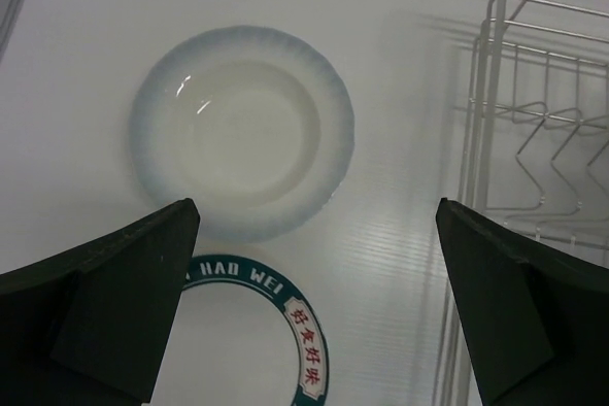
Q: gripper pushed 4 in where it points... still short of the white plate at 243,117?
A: yes
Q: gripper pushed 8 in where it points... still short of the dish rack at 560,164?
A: no
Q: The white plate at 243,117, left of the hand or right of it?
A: Confirmed: left.
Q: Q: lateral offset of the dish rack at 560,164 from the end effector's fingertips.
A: Approximately 217 mm to the right.
